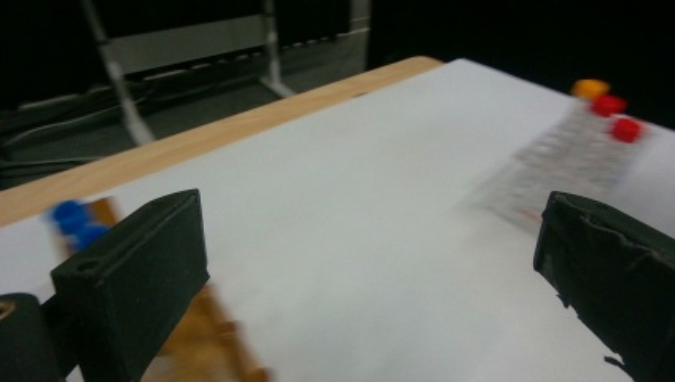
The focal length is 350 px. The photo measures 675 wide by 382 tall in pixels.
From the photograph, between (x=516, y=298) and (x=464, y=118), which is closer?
(x=516, y=298)

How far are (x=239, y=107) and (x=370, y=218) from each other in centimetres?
159.2

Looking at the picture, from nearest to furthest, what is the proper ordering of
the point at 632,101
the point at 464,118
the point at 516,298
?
the point at 516,298
the point at 464,118
the point at 632,101

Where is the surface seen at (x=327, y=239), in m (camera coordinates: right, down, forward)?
(-0.010, 0.045, 0.325)

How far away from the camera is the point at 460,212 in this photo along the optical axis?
358 mm

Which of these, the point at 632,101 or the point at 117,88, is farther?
the point at 117,88

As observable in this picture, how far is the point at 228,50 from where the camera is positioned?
5.655 ft

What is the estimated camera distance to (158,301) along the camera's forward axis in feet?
0.23

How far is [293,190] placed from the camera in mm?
377

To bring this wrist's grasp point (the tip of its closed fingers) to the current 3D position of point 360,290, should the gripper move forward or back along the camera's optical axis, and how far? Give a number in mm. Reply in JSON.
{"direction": "forward", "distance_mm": 171}

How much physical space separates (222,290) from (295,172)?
0.16m

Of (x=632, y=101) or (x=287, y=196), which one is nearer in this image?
(x=287, y=196)

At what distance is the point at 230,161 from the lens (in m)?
0.41

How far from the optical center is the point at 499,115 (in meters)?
0.52

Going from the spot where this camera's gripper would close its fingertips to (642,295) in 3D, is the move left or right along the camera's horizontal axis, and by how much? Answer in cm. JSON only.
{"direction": "right", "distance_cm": 4.4}

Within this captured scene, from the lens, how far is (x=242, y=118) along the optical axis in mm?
527

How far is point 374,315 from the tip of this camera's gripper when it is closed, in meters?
0.18

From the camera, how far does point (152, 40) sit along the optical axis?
149.5 centimetres

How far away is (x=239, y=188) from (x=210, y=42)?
1.55 m

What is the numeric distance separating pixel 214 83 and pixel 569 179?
6.617 feet

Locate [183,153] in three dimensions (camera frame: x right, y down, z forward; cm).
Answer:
(-20.1, -5.0, 45.2)

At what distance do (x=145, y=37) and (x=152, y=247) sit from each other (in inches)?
68.73

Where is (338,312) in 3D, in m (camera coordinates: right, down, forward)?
(0.001, 0.094, 0.268)

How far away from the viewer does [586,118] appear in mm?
292

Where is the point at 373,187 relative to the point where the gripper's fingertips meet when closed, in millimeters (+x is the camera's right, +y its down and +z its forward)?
(30, -12, 271)

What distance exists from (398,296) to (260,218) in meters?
0.15

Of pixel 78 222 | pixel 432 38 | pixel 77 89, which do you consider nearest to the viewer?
pixel 78 222
